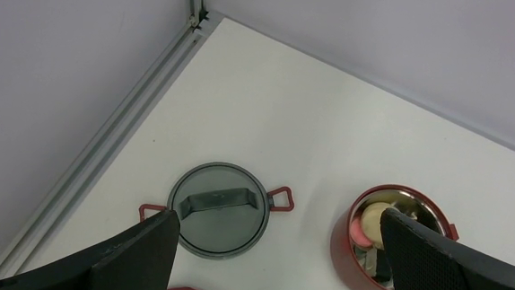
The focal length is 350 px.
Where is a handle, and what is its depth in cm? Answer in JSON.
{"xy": [286, 189], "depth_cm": 53.3}
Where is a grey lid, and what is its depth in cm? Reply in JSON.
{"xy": [221, 204], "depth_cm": 46.6}
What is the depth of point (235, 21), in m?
0.68
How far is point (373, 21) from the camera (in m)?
0.57
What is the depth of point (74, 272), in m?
0.08
